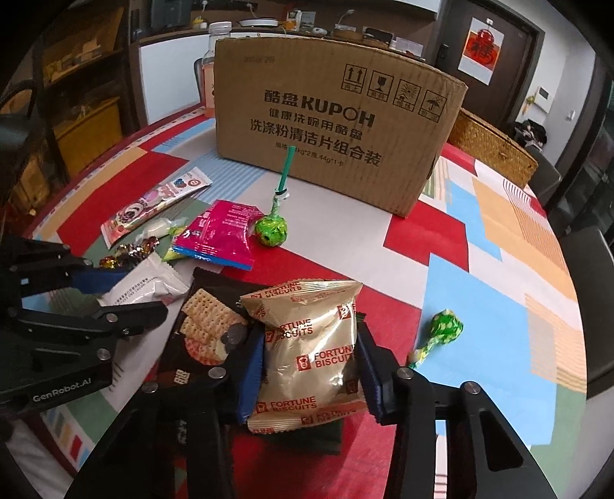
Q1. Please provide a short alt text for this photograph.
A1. A robotic gripper is positioned around a shiny gold packet, with wrapped sweets and a cardboard box nearby.

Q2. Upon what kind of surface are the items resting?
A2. They are resting on a table with a colourful pattern of rectangular patches and stripes.

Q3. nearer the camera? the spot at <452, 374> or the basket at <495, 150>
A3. The spot at <452, 374>

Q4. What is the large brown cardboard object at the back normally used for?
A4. Packing and shipping goods

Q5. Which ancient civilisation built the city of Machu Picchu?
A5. The Inca

